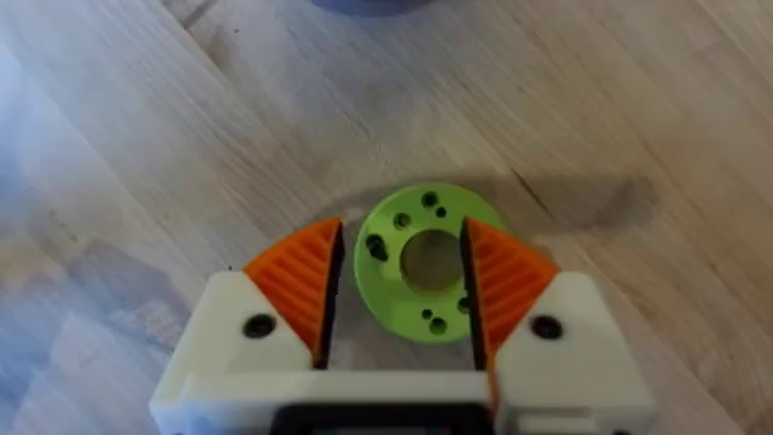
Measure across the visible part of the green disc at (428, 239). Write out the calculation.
Real span ≈ 8.6 cm
Edge pixels: (397, 334), (446, 184)
Span in pixels = √((446 - 397)² + (334 - 184)²) = 158 px
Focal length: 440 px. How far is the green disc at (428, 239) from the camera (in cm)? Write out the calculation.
Depth = focal length × real span / span in pixels = 440 × 8.6 / 158 = 23.9 cm
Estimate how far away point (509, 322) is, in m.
0.153
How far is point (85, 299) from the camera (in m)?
0.272
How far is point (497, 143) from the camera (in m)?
0.256
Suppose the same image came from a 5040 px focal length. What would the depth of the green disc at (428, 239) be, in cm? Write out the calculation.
Depth = focal length × real span / span in pixels = 5040 × 8.6 / 158 = 274.3 cm
